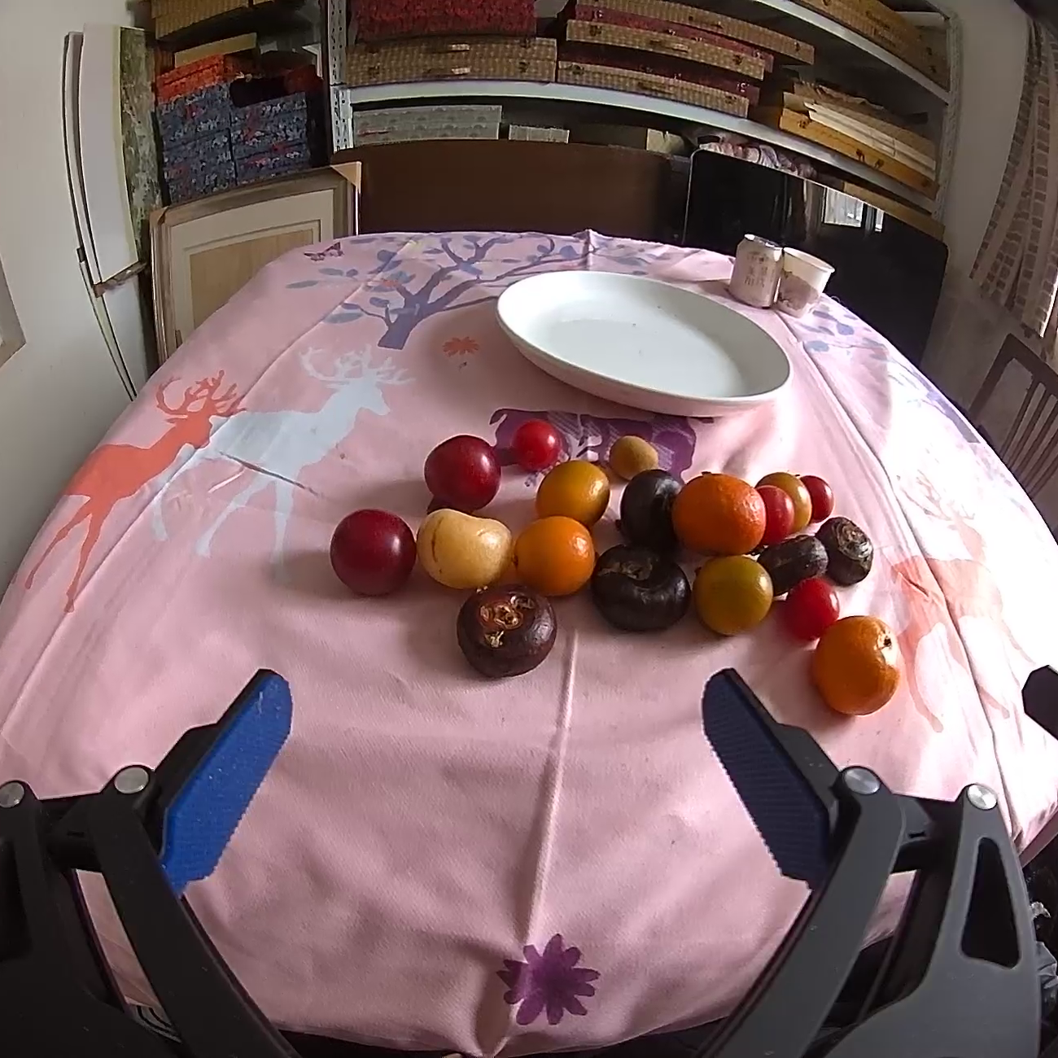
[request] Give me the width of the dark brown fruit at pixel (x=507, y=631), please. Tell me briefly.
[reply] Somewhere near 0.041 m.
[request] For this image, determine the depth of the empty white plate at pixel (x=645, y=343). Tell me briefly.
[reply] I'd estimate 0.408 m.
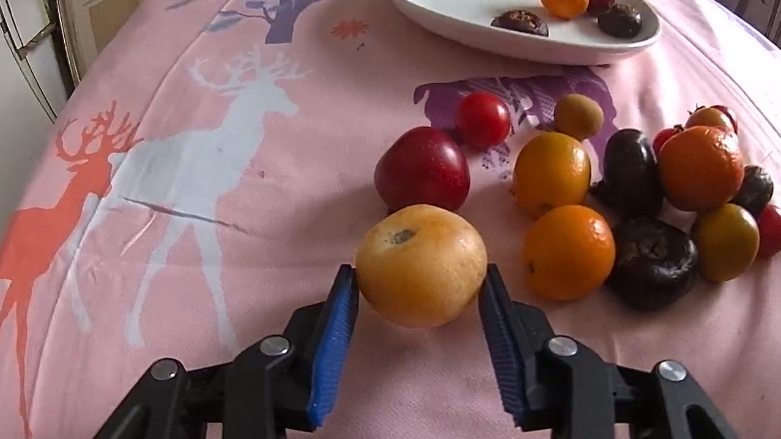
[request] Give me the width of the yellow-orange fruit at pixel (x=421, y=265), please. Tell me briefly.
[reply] Somewhere near 0.040 m.
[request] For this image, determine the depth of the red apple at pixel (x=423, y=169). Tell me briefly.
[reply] I'd estimate 0.143 m.
